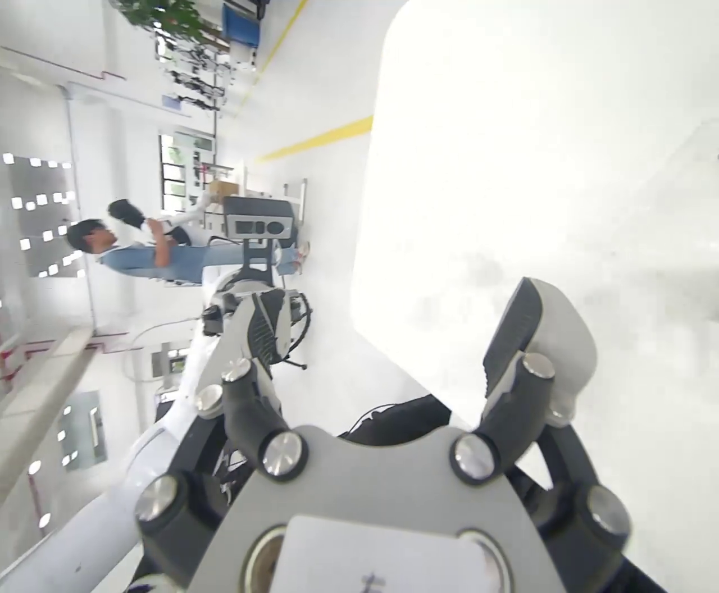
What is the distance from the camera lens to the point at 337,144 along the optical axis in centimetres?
207.6

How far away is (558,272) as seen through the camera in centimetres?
23.4

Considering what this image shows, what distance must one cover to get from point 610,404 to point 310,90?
10.512 ft

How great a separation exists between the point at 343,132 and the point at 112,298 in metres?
5.244

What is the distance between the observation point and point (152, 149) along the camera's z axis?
15.522 ft

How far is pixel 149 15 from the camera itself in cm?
355.8

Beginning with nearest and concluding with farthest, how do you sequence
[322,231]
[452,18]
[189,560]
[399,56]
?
[189,560] → [452,18] → [399,56] → [322,231]

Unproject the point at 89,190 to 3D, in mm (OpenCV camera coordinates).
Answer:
(-5033, -1507, 4320)

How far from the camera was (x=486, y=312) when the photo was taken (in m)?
0.293

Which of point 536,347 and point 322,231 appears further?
point 322,231

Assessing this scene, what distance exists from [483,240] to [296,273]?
279.2 centimetres

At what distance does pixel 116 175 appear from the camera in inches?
177.18

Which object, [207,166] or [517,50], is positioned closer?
[517,50]

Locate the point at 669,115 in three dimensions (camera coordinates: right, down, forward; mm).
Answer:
(207, -116, 179)

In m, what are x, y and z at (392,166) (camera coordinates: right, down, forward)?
(0.020, -0.194, 0.437)

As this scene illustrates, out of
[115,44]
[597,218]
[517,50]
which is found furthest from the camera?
[115,44]

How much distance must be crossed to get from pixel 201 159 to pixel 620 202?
21.379ft

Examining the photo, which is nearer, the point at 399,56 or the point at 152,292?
the point at 399,56

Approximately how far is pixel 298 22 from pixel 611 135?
12.767ft

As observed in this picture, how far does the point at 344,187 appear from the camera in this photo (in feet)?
6.532

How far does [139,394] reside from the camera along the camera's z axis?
449.9cm

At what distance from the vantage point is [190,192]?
4906 mm

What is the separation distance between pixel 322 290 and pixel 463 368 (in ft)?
7.035
